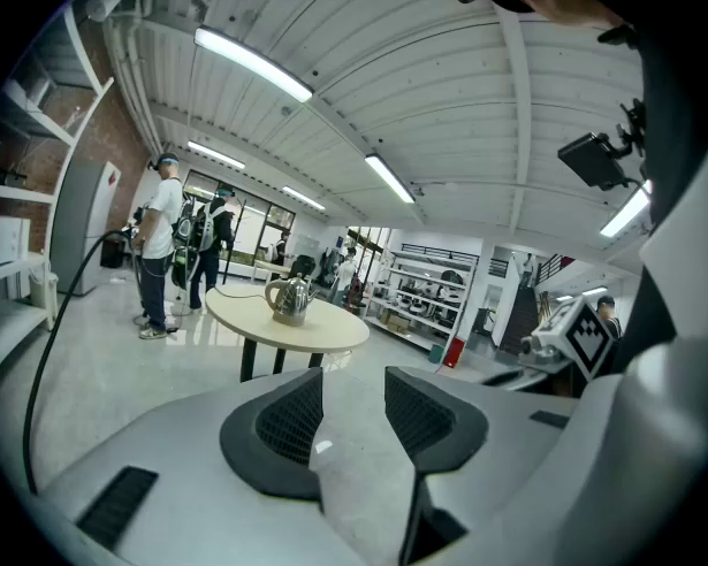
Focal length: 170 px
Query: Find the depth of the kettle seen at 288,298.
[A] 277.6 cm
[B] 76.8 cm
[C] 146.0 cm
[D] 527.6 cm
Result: [B] 76.8 cm
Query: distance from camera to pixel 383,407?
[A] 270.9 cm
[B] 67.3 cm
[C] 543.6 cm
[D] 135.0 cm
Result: [D] 135.0 cm
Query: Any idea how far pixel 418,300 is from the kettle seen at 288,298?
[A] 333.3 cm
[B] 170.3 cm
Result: [A] 333.3 cm
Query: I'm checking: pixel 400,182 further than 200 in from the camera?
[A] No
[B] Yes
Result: [A] No
